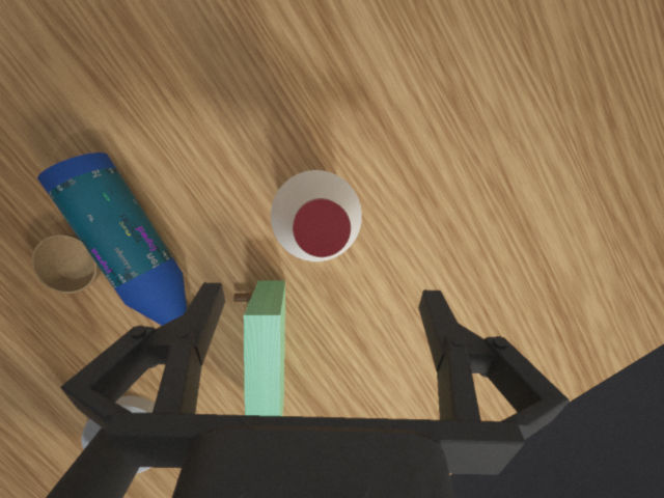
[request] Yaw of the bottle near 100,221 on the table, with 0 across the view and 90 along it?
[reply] 64°.
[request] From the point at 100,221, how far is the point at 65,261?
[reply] 9.7cm.
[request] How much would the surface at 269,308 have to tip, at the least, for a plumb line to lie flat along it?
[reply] 0°.
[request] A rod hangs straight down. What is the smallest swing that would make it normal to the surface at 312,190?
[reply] 65°.
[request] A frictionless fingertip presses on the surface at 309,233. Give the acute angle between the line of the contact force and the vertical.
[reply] 0°.
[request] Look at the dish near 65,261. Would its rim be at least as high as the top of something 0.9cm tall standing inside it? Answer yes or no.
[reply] Yes.
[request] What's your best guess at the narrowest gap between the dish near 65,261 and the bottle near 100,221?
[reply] 0.6cm.
